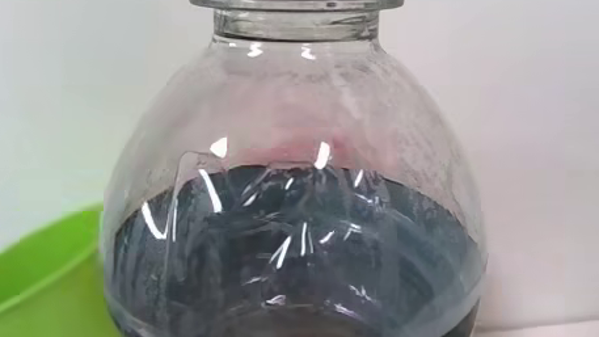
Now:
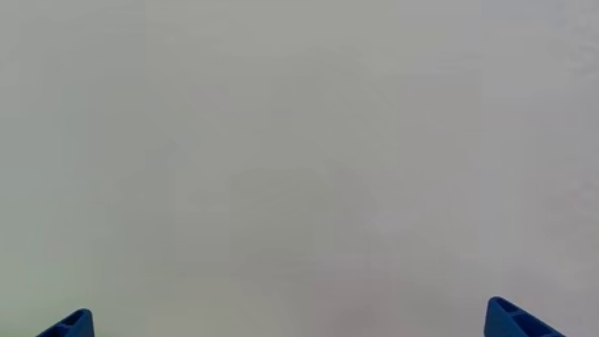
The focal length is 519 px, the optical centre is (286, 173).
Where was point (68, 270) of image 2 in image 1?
[105, 158]
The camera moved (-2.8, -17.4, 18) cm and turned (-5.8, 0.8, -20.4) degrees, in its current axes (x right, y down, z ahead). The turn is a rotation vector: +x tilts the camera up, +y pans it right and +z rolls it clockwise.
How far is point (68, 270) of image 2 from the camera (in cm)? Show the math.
Same point in image 1: (105, 158)
Lens distortion: small
With the camera's turn undone = (105, 158) rotated by (5.8, -0.8, 20.4) degrees = (121, 41)
Disparity in y = 41 - 270 = -229 px
Pixels from centre = 41 - 173 = -132 px
Depth = (focal length * move down - pixels from centre * move ahead) / disparity = (519 * (-17.4) - (-132) * 18) / (-229) = (-9030.6 - (-2376)) / (-229) = -6654.6 / (-229) = 29.1 cm
